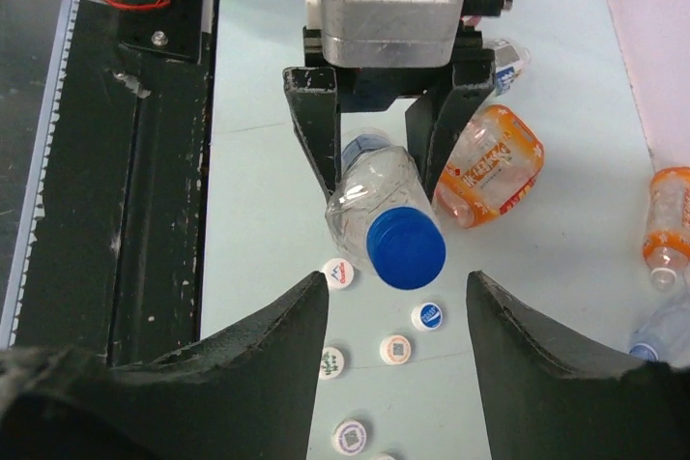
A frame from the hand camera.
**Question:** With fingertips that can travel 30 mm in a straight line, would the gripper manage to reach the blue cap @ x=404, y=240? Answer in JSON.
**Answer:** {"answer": true}

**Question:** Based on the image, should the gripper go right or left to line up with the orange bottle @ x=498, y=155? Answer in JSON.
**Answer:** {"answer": "right"}

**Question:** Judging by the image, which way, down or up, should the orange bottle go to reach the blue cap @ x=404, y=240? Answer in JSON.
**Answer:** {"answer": "down"}

